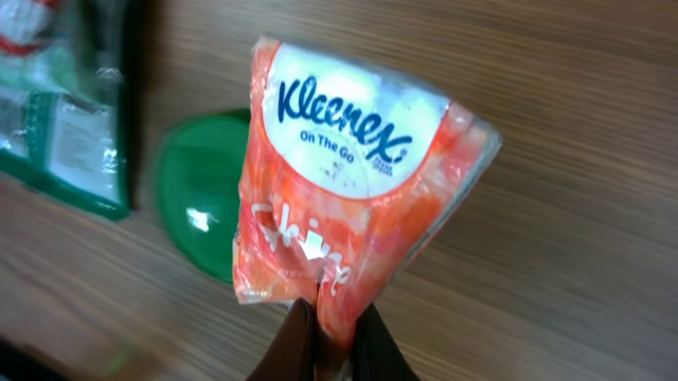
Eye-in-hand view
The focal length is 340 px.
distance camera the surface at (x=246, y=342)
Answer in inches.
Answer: I'd say 10.1 in.
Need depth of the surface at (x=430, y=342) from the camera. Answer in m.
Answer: That's 0.207 m.
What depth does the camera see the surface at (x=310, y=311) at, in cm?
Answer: Looks like 8.2 cm.
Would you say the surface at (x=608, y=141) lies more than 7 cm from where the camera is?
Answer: yep
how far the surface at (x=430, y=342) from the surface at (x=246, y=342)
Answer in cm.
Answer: Around 13.6 cm, point to point.
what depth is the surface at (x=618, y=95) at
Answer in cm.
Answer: About 14.5 cm from the camera.
